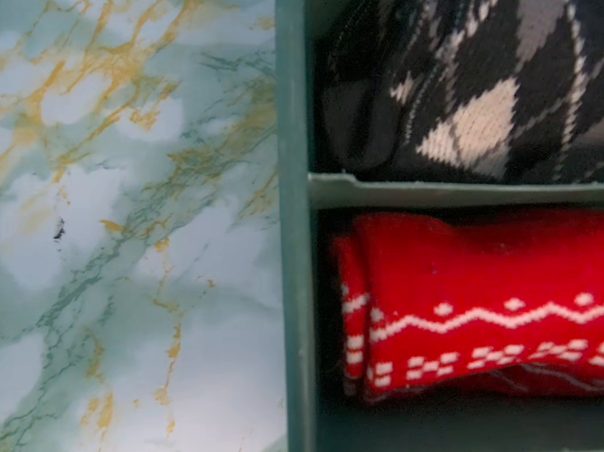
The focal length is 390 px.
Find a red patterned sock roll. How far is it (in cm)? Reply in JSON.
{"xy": [525, 304], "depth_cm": 9.7}
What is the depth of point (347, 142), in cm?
10.0
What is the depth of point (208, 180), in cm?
16.1
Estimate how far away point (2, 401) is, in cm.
16.2
